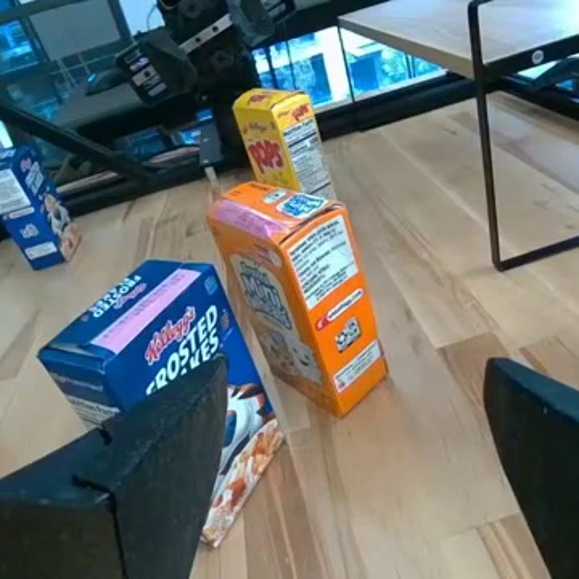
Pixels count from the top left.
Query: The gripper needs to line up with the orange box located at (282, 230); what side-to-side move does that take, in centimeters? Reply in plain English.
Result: Should be 2.5 cm left.
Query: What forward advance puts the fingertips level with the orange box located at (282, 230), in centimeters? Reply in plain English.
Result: 14.5 cm ahead.
